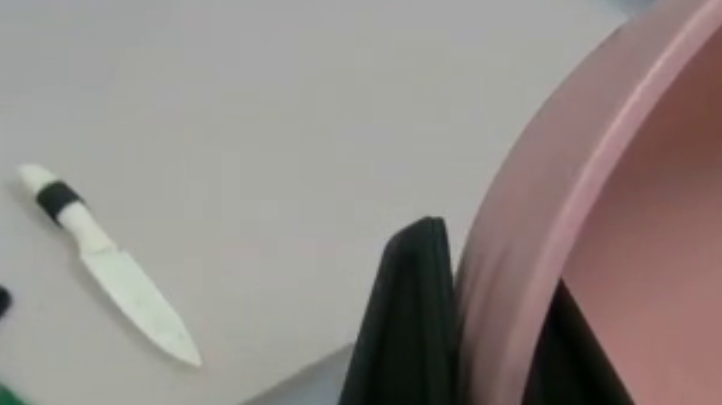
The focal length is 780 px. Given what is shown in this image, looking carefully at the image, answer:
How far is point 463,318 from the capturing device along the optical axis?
0.095 m

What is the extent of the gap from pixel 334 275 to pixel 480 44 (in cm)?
33.5

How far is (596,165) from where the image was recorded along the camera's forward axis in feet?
0.270

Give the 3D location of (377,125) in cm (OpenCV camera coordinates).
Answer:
(1.4, -6.2, 64.9)

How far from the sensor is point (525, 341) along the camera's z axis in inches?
3.19

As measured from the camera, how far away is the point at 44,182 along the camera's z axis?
54.5 cm

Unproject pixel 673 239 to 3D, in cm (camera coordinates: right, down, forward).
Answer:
(6.0, 0.7, 14.6)

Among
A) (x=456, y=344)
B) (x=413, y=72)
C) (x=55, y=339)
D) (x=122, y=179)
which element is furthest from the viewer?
(x=413, y=72)

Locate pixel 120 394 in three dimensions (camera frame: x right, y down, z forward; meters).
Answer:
(-0.138, 0.110, 0.443)

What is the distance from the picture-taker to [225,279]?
20.19 inches

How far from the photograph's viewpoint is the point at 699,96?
13.4 cm

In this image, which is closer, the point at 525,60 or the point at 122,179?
the point at 122,179

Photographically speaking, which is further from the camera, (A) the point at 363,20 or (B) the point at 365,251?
(A) the point at 363,20

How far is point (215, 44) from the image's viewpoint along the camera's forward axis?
0.712 m

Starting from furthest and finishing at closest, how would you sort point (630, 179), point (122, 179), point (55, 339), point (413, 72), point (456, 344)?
point (413, 72)
point (122, 179)
point (55, 339)
point (630, 179)
point (456, 344)

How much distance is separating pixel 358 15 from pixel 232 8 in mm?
119

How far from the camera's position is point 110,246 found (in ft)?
1.679

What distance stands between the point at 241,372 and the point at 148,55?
0.337 m

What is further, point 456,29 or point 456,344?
point 456,29

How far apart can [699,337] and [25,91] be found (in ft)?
1.962

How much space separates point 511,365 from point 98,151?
1.824 ft

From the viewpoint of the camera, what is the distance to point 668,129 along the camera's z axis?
135mm

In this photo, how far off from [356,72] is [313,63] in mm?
38
